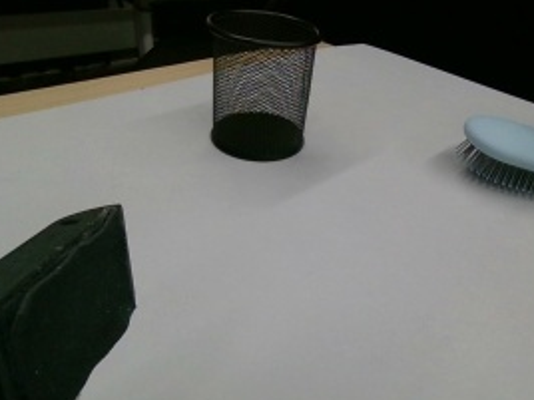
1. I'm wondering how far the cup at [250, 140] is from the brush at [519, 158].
22.6 centimetres
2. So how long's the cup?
12.8 centimetres
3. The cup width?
7.5 centimetres
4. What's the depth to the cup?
35.1 centimetres
